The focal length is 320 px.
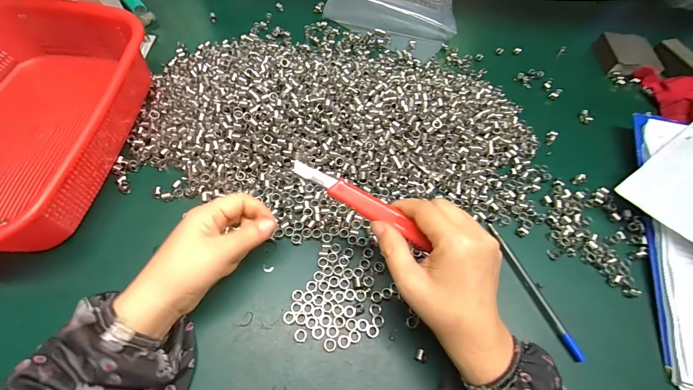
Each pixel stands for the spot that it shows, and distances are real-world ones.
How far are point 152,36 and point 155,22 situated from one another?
36mm

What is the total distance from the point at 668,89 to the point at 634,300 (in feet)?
1.173

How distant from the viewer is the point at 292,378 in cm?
26.6

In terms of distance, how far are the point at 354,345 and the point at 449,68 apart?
0.412 meters

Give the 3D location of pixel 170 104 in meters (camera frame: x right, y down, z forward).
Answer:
(-0.207, -0.106, 0.372)

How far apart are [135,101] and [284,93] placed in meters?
0.183

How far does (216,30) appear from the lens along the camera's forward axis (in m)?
0.511

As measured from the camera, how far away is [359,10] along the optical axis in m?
0.520

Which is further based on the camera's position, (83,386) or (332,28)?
(332,28)

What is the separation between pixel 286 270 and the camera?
1.014 ft

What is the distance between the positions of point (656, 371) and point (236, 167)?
452 mm

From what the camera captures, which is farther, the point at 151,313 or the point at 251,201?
the point at 251,201

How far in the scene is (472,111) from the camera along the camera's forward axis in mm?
387

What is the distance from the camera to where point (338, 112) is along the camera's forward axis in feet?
1.190

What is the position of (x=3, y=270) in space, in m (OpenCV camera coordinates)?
(-0.319, 0.070, 0.295)

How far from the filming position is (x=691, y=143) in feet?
1.208

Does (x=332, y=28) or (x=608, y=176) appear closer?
(x=608, y=176)

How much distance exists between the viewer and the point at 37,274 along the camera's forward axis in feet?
0.986

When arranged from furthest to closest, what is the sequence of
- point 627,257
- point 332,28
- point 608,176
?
point 332,28 → point 608,176 → point 627,257

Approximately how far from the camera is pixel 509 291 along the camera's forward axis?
0.323 metres

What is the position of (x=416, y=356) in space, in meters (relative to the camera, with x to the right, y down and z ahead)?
(0.061, 0.140, 0.275)

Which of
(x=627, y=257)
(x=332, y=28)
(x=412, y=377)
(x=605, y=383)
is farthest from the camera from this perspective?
(x=332, y=28)

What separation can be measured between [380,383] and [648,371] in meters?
0.251
